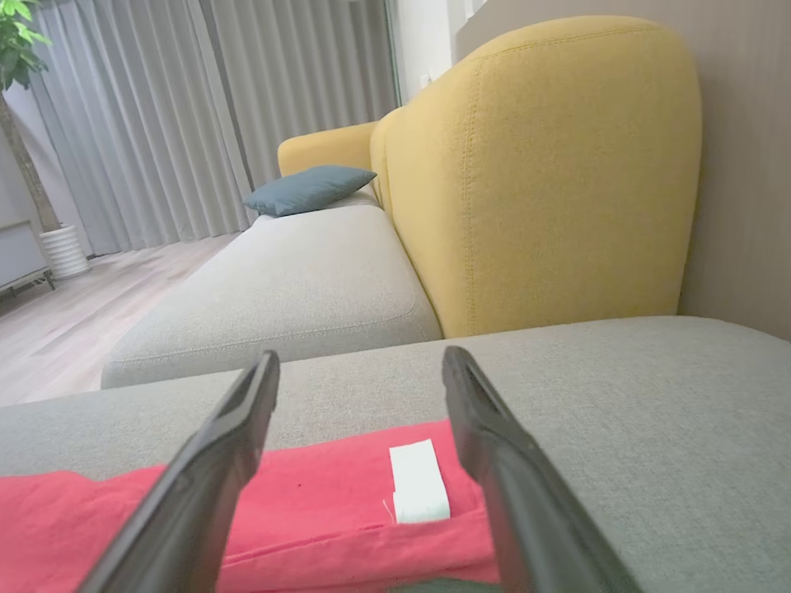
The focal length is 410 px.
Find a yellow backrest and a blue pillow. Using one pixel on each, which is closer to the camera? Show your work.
Yellow backrest: pixel (536, 153), depth: about 45.4 cm
Blue pillow: pixel (306, 190), depth: about 164.9 cm
Depths: 45.4 < 164.9
Closer: yellow backrest
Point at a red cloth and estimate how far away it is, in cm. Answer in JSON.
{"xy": [316, 540], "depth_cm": 19.4}
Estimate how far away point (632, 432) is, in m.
0.26
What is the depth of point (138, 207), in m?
3.66
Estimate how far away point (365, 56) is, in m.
3.19
